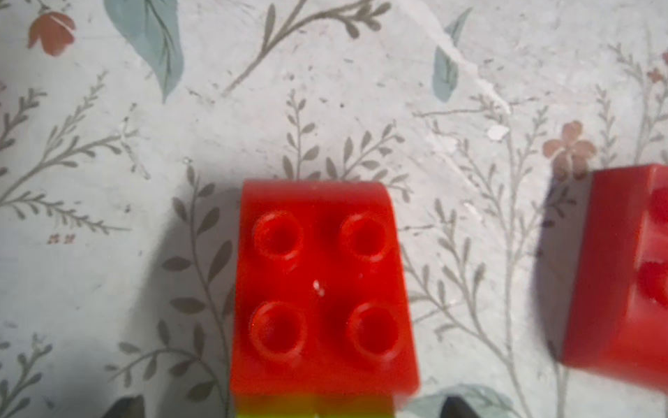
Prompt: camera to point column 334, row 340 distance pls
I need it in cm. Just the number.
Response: 8.8

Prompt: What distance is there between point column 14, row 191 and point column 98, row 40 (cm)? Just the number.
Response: 4.1

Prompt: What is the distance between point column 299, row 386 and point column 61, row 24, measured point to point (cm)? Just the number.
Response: 10.0

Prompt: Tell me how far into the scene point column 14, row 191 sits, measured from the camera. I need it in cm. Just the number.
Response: 11.0

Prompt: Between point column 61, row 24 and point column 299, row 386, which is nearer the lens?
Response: point column 299, row 386

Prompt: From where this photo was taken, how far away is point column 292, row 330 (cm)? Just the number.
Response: 8.6

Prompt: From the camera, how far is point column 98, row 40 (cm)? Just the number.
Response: 11.2

